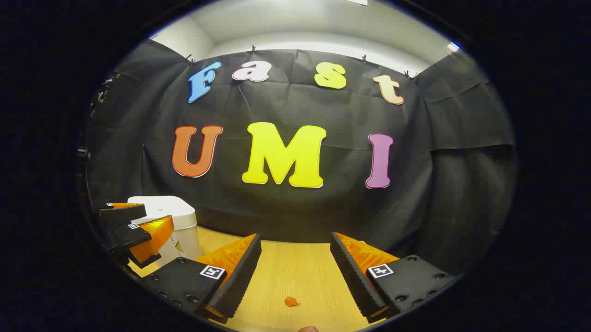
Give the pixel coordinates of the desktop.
(295, 263)

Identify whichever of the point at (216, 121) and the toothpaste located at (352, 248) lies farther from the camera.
not in the image

